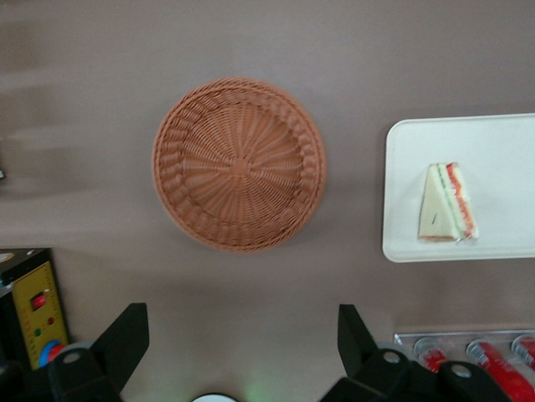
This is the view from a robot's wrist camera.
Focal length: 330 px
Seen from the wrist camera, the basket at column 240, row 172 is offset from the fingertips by 3.8 cm to the left.
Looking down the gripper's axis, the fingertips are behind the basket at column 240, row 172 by 43.3 cm.
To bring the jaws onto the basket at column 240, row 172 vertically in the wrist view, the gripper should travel 4.1 cm up.
